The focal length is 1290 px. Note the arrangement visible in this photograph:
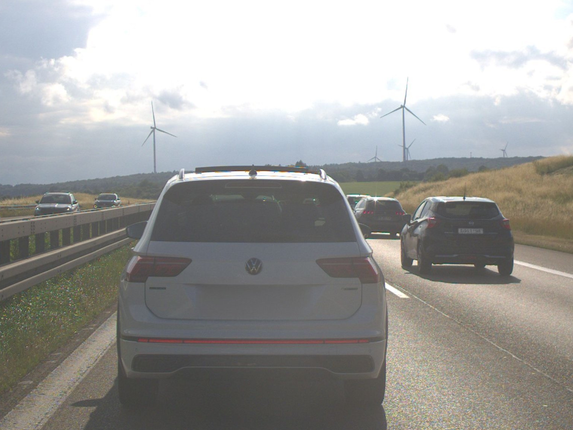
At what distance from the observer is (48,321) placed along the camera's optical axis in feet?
41.9

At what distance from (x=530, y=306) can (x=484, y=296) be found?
1418 millimetres

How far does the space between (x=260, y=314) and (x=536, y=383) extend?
10.1ft

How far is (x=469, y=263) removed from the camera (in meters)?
24.0

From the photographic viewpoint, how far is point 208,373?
7.86 meters

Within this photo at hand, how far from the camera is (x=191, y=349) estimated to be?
7.90m

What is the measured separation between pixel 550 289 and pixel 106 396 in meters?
12.5

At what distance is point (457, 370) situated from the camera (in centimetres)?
1099

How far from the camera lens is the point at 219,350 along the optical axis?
7846 millimetres

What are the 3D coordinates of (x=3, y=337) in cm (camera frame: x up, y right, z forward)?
(-107, -247, 1125)

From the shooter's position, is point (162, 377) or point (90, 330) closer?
point (162, 377)

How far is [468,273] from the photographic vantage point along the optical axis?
24.6m

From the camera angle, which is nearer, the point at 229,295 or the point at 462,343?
the point at 229,295

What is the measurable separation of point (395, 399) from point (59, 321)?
4635 millimetres

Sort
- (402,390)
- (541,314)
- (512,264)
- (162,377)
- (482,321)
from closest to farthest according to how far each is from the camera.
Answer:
(162,377), (402,390), (482,321), (541,314), (512,264)

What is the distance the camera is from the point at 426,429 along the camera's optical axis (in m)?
8.32

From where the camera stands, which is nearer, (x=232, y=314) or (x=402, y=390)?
(x=232, y=314)

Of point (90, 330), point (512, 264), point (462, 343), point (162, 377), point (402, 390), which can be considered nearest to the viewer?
point (162, 377)

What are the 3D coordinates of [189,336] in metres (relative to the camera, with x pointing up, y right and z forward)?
(-0.74, -0.59, 7.87)

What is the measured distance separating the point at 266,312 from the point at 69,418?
1608 mm

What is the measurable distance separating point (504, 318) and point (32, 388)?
24.1ft

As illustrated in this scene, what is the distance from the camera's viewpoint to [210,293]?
795 centimetres

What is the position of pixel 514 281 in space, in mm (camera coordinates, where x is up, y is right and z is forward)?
(-1140, 3944, 22486)
